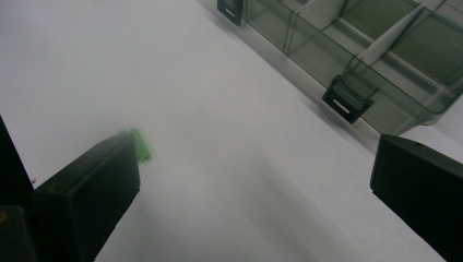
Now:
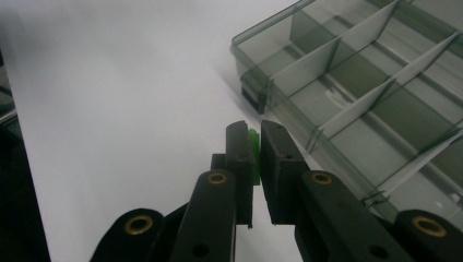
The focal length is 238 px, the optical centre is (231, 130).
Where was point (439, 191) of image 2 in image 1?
[403, 77]
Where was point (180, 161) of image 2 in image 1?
[160, 75]
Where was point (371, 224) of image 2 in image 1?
on the gripper
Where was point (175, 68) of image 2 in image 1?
out of view
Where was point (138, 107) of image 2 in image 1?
[110, 31]
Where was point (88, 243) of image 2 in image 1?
[69, 158]
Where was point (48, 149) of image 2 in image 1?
[11, 77]
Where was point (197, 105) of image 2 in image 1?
[172, 25]
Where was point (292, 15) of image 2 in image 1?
out of view
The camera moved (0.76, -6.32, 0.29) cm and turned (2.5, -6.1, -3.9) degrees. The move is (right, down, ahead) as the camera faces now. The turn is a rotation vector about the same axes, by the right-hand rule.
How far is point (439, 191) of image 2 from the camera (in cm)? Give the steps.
Match in image 1: (403, 77)
Lens distortion: small
With the camera's turn undone = (403, 77) rotated by (-2.5, 6.1, 3.9) degrees = (447, 97)
Disparity in y = 97 - 191 = -94 px
Pixels from centre = 97 - 130 = -33 px
Depth = (focal length * move down - pixels from centre * move ahead) / disparity = (238 * (-6.32) - (-33) * 0.29) / (-94) = (-1504.16 - (-9.57)) / (-94) = -1494.59 / (-94) = 15.9 cm
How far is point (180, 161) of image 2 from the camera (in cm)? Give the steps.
Match in image 1: (160, 75)
Lens distortion: small
With the camera's turn undone = (160, 75) rotated by (-2.5, 6.1, 3.9) degrees = (191, 83)
Disparity in y = 83 - 161 = -78 px
Pixels from centre = 83 - 130 = -47 px
Depth = (focal length * move down - pixels from centre * move ahead) / disparity = (238 * (-6.32) - (-47) * 0.29) / (-78) = (-1504.16 - (-13.63)) / (-78) = -1490.53 / (-78) = 19.1 cm
